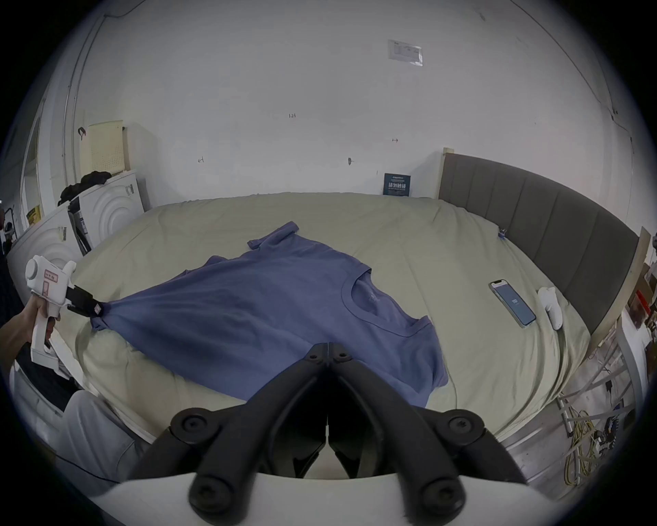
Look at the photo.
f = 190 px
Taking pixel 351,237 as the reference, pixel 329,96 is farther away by 293 millimeters.
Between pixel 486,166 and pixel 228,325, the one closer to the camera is pixel 228,325.
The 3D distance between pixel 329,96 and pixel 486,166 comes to 896 millimeters.
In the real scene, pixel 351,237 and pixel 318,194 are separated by 570 millimeters, point to point.
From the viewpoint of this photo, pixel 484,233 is 554 millimeters away.
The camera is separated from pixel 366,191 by 1153 millimeters.
